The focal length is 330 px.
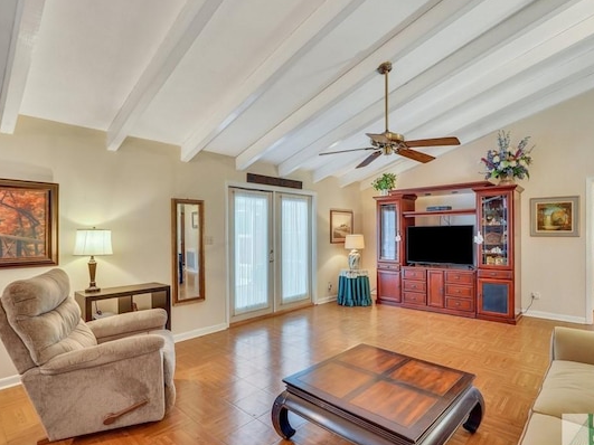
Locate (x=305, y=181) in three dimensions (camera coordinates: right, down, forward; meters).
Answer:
(0.18, -0.74, 6.05)

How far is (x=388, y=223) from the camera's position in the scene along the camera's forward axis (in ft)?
20.3

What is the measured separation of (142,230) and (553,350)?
4.21 m

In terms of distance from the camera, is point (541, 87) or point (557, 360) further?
point (541, 87)

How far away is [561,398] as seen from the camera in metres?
1.73

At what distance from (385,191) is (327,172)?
120 centimetres

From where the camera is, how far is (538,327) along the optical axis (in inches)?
178

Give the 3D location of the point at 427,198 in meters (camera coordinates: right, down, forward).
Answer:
(2.51, -0.46, 6.22)

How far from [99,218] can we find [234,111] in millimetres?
1892

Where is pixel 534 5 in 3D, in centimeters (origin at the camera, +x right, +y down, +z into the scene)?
(207, -189, 278)

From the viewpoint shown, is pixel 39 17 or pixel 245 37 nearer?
pixel 39 17

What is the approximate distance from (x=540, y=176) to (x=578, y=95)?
1.23 metres

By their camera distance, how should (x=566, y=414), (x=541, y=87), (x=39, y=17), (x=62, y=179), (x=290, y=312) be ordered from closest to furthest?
(x=566, y=414) < (x=39, y=17) < (x=62, y=179) < (x=541, y=87) < (x=290, y=312)

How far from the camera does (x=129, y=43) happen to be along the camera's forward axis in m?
2.73

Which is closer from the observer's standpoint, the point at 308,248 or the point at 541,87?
the point at 541,87

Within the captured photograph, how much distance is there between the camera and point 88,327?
289 cm

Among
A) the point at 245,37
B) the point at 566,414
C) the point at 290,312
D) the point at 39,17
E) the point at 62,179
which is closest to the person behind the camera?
the point at 566,414

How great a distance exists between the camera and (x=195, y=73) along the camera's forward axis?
10.3ft

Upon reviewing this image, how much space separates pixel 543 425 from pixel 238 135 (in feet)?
13.3

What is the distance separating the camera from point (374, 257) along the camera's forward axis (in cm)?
697

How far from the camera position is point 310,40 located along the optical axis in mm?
2644

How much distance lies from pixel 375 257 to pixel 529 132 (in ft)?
11.5

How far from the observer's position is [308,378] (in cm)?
223
